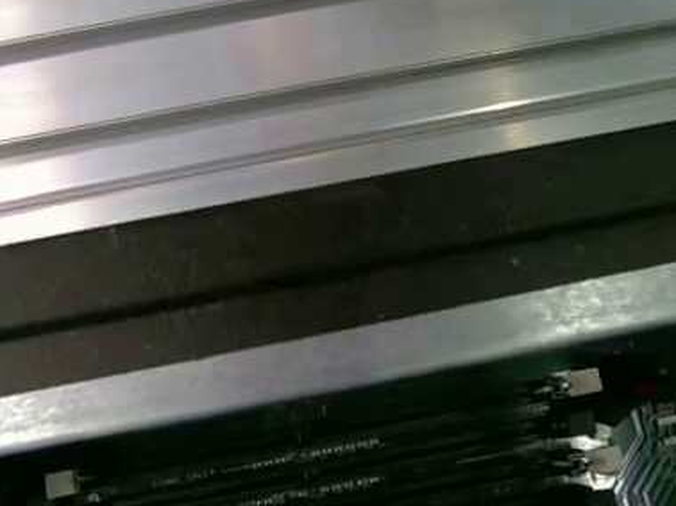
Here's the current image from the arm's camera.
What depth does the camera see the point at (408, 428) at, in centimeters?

Close to 20.4 centimeters.

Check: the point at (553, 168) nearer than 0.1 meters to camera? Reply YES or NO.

YES

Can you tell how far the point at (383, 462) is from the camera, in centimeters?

The point at (383, 462) sits about 20.1 centimeters away.

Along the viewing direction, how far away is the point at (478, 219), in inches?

Close to 2.5 inches.

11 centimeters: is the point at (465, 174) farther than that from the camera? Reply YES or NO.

NO

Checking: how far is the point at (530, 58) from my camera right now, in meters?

Looks like 0.265 meters.

